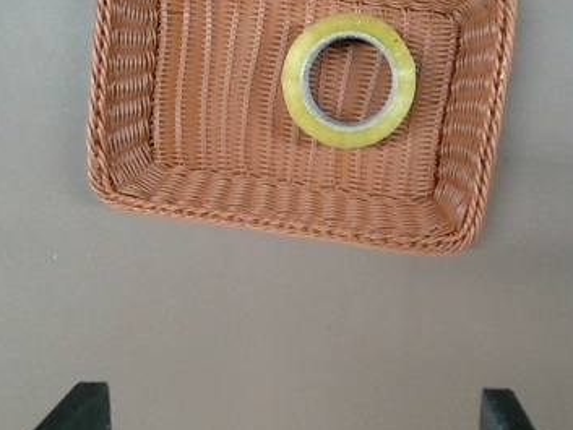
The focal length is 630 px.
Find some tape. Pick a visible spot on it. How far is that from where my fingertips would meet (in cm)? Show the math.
Where the fingertips would meet: at (296, 423), depth ≈ 16.4 cm
Tape: at (351, 135), depth ≈ 56.2 cm
Forward = object depth - fingertip depth = 56.2 - 16.4 = 39.8 cm
Right of the fingertips ≈ 2.4 cm
Down from the fingertips ≈ -10.7 cm
Straight-line distance = √(forward² + right² + down²) = √(39.8² + 2.4² + (-10.7)²) = 41.3 cm
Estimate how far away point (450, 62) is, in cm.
57.8
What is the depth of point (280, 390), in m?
0.639
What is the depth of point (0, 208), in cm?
61.4
